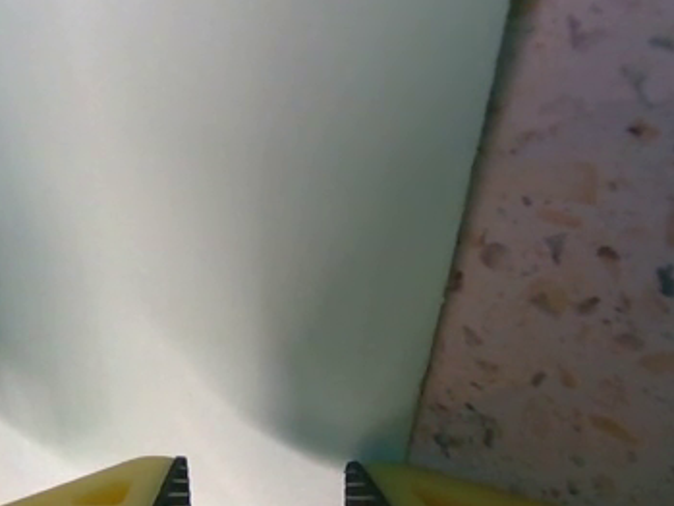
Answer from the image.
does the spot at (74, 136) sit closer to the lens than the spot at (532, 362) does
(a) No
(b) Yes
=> (a) No
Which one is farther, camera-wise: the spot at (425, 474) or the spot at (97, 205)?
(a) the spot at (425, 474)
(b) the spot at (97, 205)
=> (b) the spot at (97, 205)
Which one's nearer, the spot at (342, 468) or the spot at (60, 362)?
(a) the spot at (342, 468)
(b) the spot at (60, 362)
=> (a) the spot at (342, 468)
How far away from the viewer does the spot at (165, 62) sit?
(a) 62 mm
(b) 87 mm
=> (b) 87 mm
